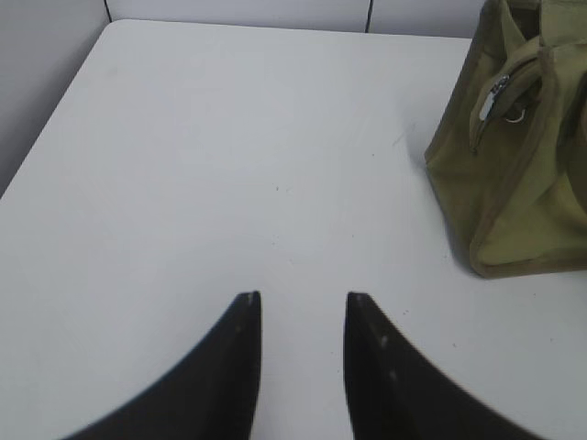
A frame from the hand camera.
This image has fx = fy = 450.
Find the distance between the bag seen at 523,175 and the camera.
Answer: 346 millimetres
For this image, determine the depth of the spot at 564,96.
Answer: 310 millimetres
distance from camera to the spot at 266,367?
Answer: 348 millimetres
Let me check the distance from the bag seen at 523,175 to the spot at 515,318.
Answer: 124 millimetres
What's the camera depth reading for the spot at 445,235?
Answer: 437 millimetres
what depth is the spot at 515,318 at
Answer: 382 millimetres
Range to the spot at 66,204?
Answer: 444 millimetres
